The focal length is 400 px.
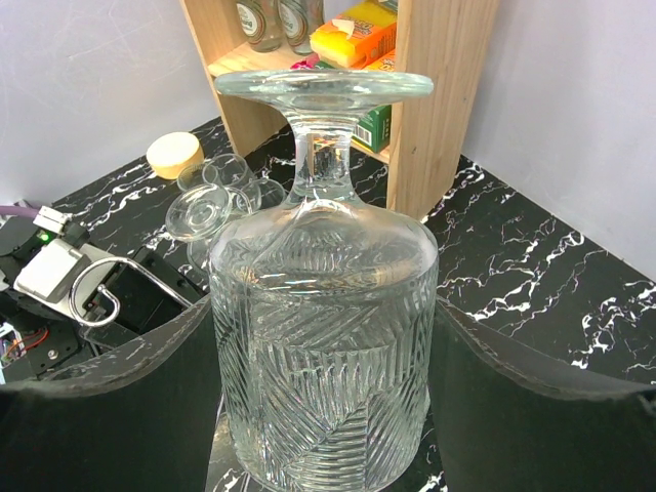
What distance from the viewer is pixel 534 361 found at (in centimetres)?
8.3

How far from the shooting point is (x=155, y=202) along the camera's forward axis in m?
0.79

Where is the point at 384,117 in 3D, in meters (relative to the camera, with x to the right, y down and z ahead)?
(0.063, -0.158, 0.477)

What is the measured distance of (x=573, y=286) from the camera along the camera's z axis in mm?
626

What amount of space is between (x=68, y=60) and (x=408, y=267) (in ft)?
2.82

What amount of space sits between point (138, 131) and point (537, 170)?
81.3cm

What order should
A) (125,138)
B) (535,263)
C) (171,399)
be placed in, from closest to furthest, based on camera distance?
(171,399), (535,263), (125,138)

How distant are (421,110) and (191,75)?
61.1cm

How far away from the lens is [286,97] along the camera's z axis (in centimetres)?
9.6

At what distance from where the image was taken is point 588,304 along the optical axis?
608 millimetres

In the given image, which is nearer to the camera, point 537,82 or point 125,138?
point 537,82

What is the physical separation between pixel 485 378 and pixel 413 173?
505 mm

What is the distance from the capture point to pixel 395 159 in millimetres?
507

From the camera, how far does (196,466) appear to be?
0.11m

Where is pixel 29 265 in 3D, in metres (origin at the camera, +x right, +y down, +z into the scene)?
(-0.221, 0.011, 0.289)

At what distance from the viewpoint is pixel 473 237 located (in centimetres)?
69.2

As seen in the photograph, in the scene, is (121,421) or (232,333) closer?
(121,421)

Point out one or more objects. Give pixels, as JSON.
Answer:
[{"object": "wine glass", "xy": [323, 350]}]
